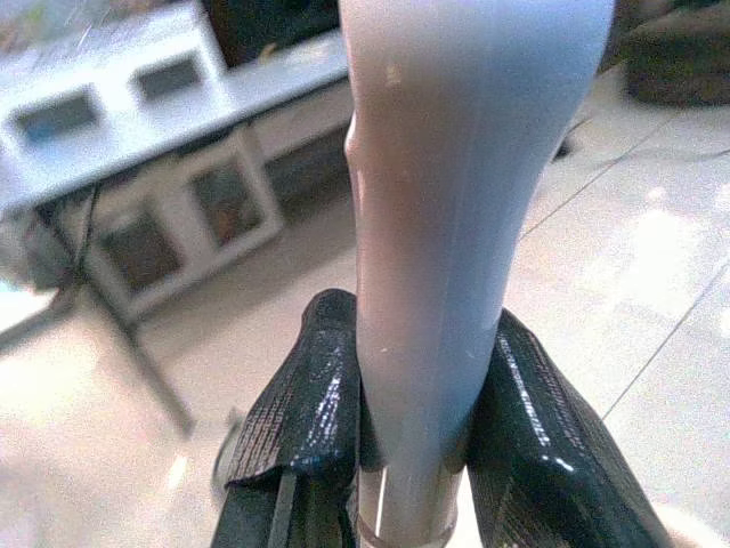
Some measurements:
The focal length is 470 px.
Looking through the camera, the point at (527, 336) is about 7.2 centimeters away.
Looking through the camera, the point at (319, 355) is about 6.4 centimeters away.
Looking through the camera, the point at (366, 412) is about 6.9 centimeters away.
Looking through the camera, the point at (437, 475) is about 7.6 centimeters away.
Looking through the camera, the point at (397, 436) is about 6.9 centimeters away.
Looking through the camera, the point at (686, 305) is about 108.5 centimeters away.
